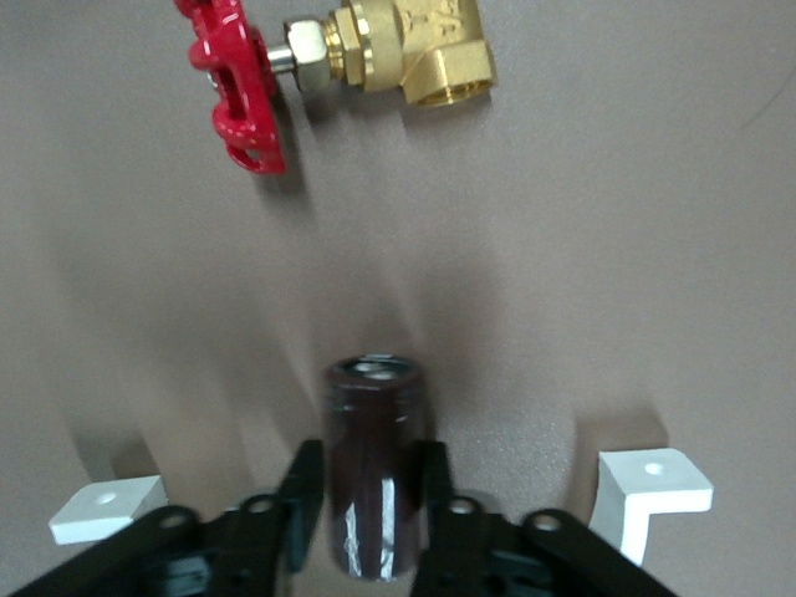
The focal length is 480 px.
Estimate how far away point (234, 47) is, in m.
0.10
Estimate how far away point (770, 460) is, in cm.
16.2
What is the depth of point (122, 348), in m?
0.16
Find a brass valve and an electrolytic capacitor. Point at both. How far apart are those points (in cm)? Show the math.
Brass valve: pixel (399, 50), depth ≈ 11.7 cm
Electrolytic capacitor: pixel (373, 423), depth ≈ 13.3 cm
Difference in the image plane ≈ 9.5 cm
Depth difference = 13.3 − 11.7 = 1.6 cm
Distance = √(difference in the image plane² + depth difference²) = √(9.5² + 1.6²) = 9.6 cm
